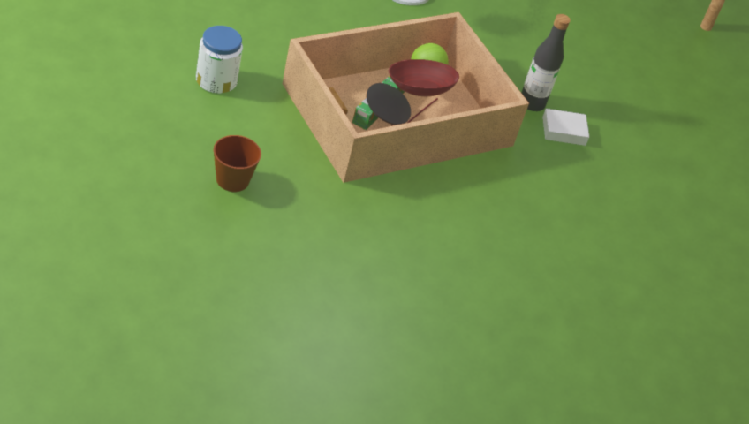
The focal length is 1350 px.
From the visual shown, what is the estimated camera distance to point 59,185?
2495 millimetres

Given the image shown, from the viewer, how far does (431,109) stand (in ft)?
9.338

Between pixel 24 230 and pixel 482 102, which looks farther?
pixel 482 102

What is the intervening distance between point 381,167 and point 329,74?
0.949 ft

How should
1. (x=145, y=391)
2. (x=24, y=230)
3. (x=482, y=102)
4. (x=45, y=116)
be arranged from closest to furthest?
1. (x=145, y=391)
2. (x=24, y=230)
3. (x=45, y=116)
4. (x=482, y=102)

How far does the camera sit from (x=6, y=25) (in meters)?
2.776

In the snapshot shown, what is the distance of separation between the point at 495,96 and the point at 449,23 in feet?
0.672

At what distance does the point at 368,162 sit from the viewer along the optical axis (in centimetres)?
263.7

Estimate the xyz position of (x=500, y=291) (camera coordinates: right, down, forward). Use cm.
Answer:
(23.6, 14.8, 252.6)

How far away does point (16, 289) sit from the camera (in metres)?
2.311

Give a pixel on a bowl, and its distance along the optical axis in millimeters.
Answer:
[423,77], 2786 millimeters

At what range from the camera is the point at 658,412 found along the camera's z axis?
7.857 feet

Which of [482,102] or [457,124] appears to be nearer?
[457,124]

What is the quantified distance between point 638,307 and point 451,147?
49.3cm

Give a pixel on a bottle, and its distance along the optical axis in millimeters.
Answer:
[546,66], 2823 millimeters

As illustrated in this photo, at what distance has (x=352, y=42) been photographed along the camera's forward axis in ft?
9.199

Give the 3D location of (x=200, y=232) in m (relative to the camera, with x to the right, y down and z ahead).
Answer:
(-0.319, 0.038, 2.482)

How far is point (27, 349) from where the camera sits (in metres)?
2.229

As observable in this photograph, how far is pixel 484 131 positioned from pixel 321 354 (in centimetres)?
65.1
